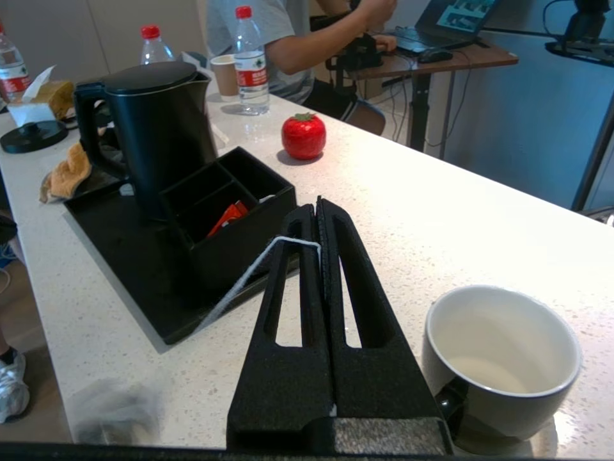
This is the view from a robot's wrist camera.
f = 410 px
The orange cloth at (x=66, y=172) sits 2 feet from the camera.
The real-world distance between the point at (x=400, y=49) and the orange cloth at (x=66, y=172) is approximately 4 feet.
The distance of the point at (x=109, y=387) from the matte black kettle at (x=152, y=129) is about 1 foot.
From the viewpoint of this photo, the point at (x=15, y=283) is 6 feet away.
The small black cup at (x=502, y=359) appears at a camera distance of 1 foot.
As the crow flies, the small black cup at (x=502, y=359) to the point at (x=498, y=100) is 5 feet.
